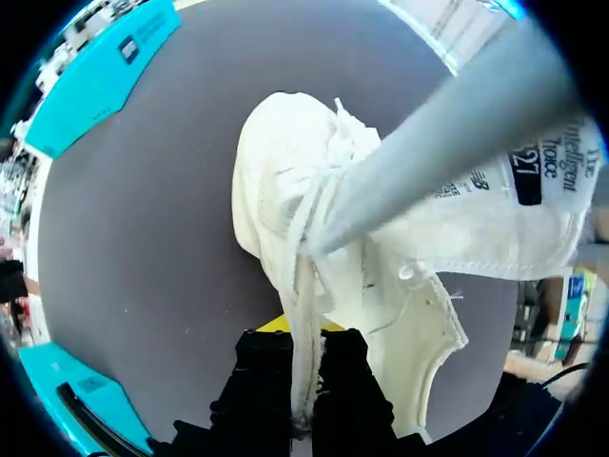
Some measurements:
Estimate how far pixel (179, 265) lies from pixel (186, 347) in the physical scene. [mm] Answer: 82 millimeters
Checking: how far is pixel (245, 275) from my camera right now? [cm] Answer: 16.3 centimeters
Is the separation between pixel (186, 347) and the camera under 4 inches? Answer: Nope
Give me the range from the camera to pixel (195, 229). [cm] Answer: 16.5 centimeters
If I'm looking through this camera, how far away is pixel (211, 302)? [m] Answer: 0.157 meters
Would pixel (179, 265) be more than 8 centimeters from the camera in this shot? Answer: Yep
